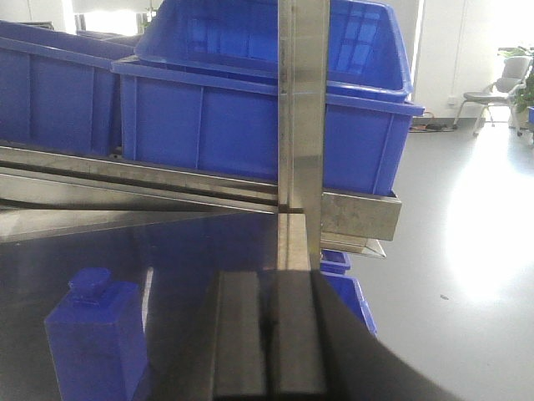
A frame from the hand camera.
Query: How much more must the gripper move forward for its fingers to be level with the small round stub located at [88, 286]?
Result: 12.1 centimetres
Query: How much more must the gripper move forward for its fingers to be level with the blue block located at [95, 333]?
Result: 10.4 centimetres
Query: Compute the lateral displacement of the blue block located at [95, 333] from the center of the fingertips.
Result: 10.4 centimetres left
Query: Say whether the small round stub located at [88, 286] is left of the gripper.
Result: yes
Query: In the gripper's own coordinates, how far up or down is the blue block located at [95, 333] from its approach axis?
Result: 10.4 centimetres down
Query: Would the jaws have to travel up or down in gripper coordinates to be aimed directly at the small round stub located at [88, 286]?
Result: down
